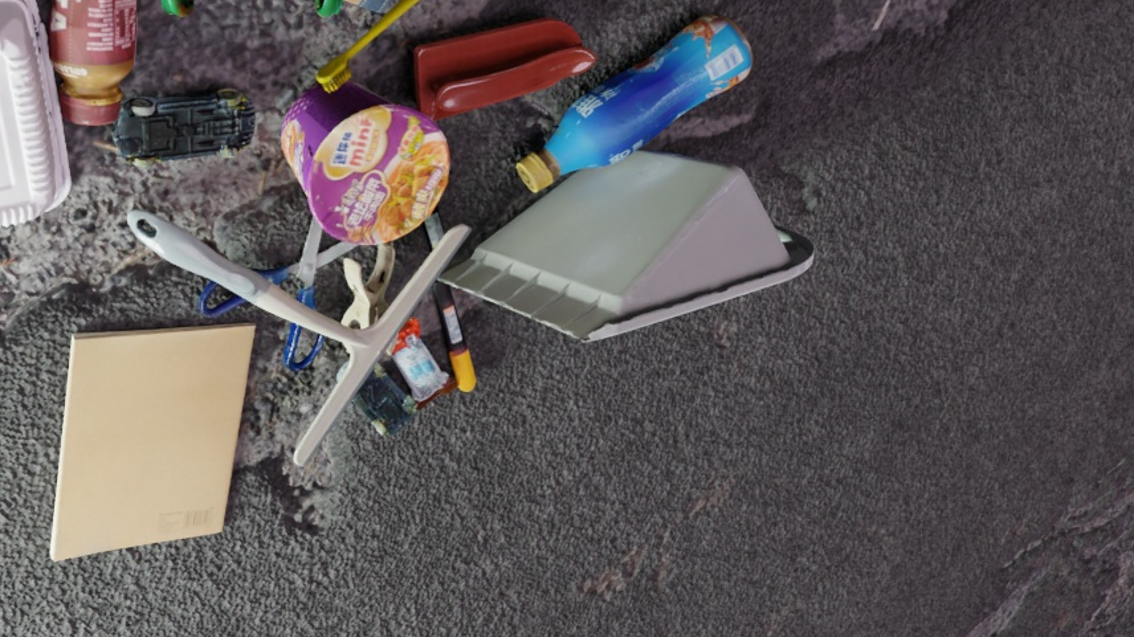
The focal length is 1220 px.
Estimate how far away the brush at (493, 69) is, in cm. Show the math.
Opposite edges: (415, 100), (589, 50)
Physical size parallel to the image plane ≈ 14.1 cm
Size in the image = √((589 - 415)² + (100 - 50)²) = 181 px
Depth = focal length × physical size / size in the image = 1220 × 14.1 / 181 = 95.0 cm
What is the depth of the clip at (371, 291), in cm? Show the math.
Opposite edges: (378, 244), (377, 320)
Physical size parallel to the image plane ≈ 6.3 cm
Size in the image = √((378 - 377)² + (320 - 244)²) = 76 px
Depth = focal length × physical size / size in the image = 1220 × 6.3 / 76 = 101.1 cm
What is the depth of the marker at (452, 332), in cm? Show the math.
Opposite edges: (443, 284), (468, 392)
Physical size parallel to the image plane ≈ 9.9 cm
Size in the image = √((468 - 443)² + (392 - 284)²) = 111 px
Depth = focal length × physical size / size in the image = 1220 × 9.9 / 111 = 108.8 cm
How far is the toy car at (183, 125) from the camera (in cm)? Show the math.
Opposite edges: (113, 132), (255, 118)
Physical size parallel to the image plane ≈ 10.3 cm
Size in the image = √((255 - 113)² + (132 - 118)²) = 143 px
Depth = focal length × physical size / size in the image = 1220 × 10.3 / 143 = 87.9 cm
